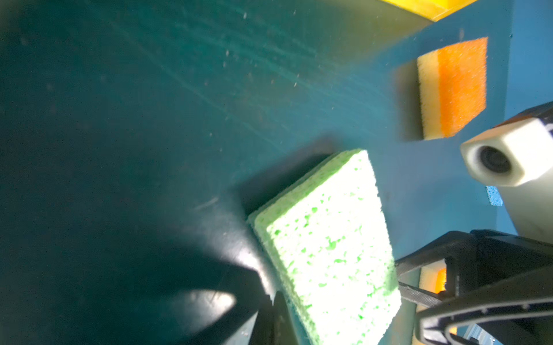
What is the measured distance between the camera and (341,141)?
12.3cm

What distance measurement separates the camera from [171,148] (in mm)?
72

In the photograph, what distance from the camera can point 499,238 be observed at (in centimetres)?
13.7

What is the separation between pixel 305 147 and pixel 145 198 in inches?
3.05

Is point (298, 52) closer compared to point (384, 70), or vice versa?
point (298, 52)

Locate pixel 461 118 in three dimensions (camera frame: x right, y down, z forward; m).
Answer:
(0.171, -0.059, 0.175)

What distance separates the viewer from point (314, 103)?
0.108m

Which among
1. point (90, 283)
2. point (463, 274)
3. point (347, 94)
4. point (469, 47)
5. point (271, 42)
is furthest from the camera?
point (469, 47)

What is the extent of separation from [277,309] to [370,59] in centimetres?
15.3

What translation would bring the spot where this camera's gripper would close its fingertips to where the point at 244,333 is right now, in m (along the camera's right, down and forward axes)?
(-0.013, 0.017, 0.002)

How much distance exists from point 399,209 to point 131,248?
0.636 ft

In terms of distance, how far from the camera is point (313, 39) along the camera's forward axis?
0.104 metres

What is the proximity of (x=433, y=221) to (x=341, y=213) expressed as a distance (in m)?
0.195

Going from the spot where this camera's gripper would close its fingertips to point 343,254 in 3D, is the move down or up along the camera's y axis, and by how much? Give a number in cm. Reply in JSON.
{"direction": "up", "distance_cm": 2.0}

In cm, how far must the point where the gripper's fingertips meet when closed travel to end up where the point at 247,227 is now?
3.5

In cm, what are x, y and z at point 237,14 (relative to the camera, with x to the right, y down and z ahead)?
(-1.5, -6.8, 8.1)

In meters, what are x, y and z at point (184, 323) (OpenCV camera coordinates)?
(-0.036, 0.052, 0.080)

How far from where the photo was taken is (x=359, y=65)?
12.6cm

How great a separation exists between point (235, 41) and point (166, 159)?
2.13 inches

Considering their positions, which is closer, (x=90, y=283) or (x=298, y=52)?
(x=90, y=283)

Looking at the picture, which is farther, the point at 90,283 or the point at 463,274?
the point at 463,274

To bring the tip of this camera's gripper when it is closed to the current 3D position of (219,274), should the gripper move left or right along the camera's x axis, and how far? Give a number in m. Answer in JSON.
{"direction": "left", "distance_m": 0.023}

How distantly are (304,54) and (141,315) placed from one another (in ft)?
0.427

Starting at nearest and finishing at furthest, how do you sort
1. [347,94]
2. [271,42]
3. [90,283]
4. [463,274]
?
[90,283] → [271,42] → [347,94] → [463,274]

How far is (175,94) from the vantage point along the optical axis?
0.071 metres

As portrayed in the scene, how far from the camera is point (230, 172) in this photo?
0.278ft

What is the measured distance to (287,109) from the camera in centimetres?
9.8
